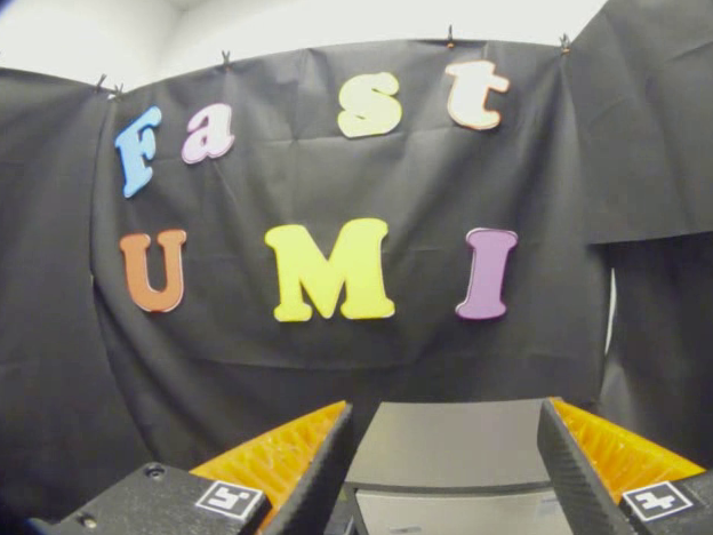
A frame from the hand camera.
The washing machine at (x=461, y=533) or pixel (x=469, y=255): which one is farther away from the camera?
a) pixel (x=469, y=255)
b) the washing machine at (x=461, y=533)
a
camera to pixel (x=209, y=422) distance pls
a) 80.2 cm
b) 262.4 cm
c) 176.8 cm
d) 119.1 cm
d
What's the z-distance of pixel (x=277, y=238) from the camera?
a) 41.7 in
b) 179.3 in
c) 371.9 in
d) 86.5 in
a
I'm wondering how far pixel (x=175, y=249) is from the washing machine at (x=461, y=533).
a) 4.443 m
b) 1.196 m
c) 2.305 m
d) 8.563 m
b
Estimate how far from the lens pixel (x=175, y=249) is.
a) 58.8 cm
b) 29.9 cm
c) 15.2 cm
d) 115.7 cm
d
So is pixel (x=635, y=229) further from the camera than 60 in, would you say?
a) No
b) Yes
a
